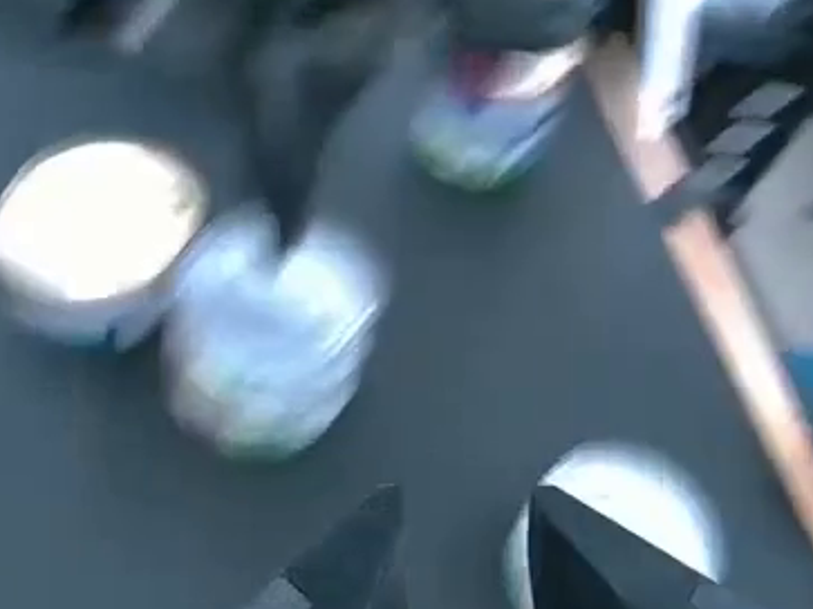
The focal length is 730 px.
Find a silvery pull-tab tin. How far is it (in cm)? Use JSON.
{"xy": [97, 213], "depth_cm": 33.4}
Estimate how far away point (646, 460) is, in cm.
38.2
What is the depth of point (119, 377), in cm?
33.9
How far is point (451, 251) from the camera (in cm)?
43.7
